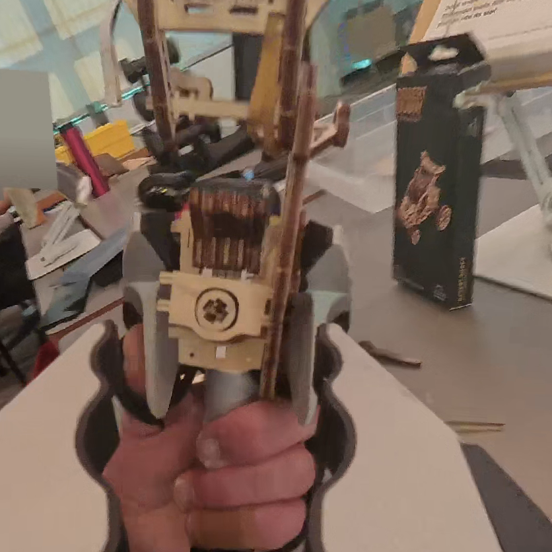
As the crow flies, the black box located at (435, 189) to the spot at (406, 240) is six centimetres.
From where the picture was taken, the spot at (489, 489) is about eight centimetres away.
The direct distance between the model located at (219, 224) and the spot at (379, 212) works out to sixty-two centimetres.
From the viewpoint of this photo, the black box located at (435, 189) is forty-seven centimetres away.
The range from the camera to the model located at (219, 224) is fifteen centimetres.
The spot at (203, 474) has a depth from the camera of twenty-one centimetres.
